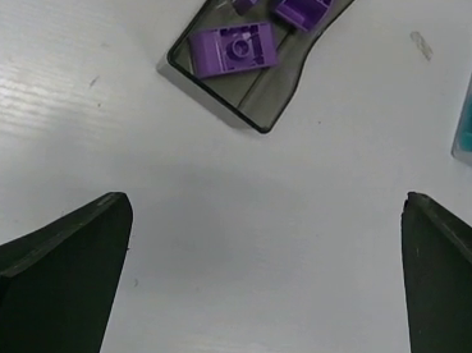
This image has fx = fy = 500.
**Question:** I'm about to grab the small purple plastic toy brick @ [223, 50]. How wide is it?
(a) 5 mm (b) 10 mm (c) 18 mm (d) 33 mm
**Answer:** (d)

**Question:** What's your best estimate of how long the small purple plastic toy brick @ [223, 50] is?
(a) 60 mm (b) 86 mm
**Answer:** (a)

**Question:** What's the depth to the small purple plastic toy brick @ [223, 50]?
(a) 1096 mm (b) 621 mm (c) 1933 mm (d) 352 mm
**Answer:** (d)

